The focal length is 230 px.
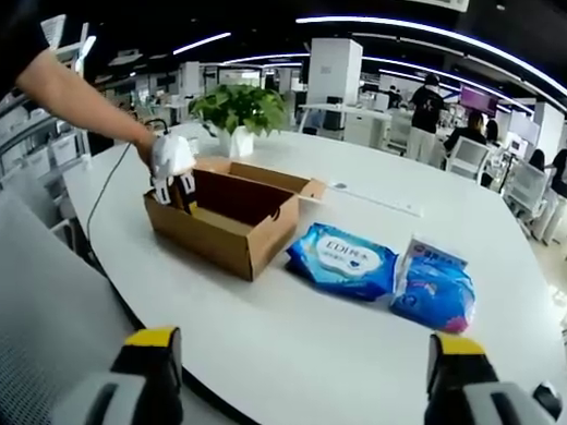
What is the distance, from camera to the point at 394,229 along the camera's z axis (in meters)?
0.483

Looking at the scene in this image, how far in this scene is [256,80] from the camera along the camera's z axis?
18.001 feet

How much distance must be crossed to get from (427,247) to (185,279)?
1.361 ft

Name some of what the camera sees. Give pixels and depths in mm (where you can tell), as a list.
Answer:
- white round table (305, 327): 280 mm
- white mesh chair (23, 316)
- potted plant (240, 110): 763 mm

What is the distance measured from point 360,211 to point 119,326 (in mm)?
556

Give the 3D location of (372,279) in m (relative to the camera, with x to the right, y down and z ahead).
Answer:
(0.130, 0.099, 0.310)

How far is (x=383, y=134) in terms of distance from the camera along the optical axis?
3154 mm

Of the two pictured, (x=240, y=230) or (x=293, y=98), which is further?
(x=293, y=98)

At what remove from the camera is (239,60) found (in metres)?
5.569

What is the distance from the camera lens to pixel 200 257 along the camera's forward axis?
395mm

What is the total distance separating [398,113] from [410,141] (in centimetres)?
49.9

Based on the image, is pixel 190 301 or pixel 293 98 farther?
pixel 293 98

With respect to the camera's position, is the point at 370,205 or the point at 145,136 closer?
the point at 145,136

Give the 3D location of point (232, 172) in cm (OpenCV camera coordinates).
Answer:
(-15.1, -11.8, 66.5)

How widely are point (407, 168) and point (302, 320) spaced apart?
851mm

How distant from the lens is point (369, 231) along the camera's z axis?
475 millimetres

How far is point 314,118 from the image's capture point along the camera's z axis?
4.393 meters

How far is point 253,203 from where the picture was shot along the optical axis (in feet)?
1.558
